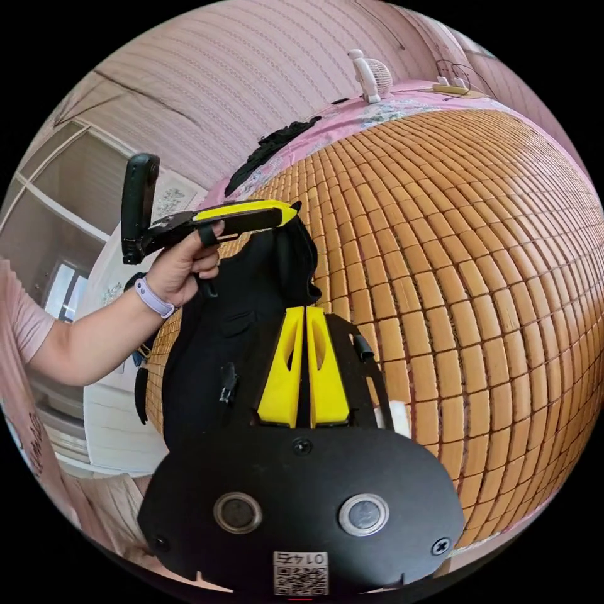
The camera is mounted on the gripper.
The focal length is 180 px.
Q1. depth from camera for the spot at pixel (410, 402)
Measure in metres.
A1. The camera is 0.122 m from the spot at pixel (410, 402).

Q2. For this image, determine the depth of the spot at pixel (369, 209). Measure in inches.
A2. The spot at pixel (369, 209) sits about 8.7 in away.

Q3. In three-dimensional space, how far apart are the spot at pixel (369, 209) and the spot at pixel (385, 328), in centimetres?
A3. About 17.4 cm apart.

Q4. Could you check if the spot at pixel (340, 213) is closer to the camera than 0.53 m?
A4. Yep

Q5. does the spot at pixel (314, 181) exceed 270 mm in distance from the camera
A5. Yep

